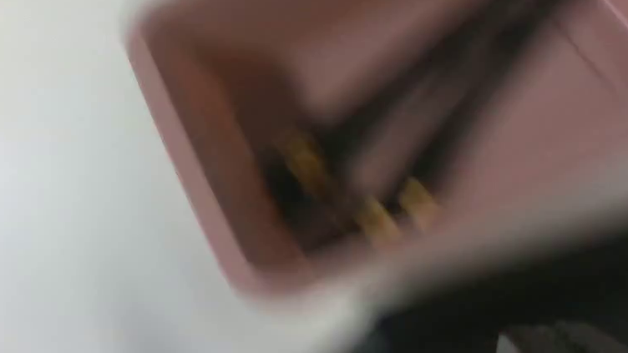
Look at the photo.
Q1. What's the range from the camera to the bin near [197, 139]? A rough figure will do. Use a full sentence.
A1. From the lens, the bin near [197, 139] is about 448 mm away.

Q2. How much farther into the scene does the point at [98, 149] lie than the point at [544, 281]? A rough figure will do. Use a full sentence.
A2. Compared with the point at [544, 281], the point at [98, 149] is farther from the lens by 102 mm.

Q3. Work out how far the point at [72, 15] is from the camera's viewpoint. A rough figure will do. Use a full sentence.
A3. From the lens, the point at [72, 15] is about 602 mm away.

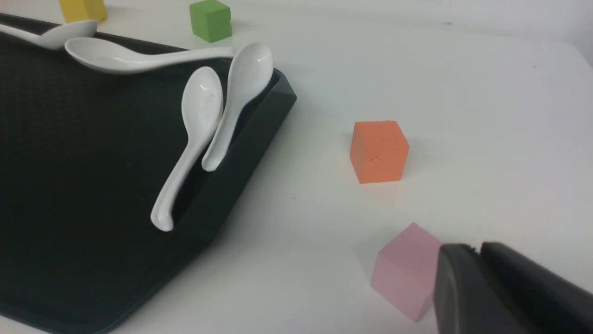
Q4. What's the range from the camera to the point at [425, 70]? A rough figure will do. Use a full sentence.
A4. From the lens, the point at [425, 70] is about 457 mm away.

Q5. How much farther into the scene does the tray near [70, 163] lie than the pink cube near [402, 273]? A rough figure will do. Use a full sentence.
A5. Compared with the pink cube near [402, 273], the tray near [70, 163] is farther from the lens by 100 mm.

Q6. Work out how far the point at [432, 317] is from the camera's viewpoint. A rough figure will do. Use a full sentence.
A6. From the lens, the point at [432, 317] is about 240 mm away.

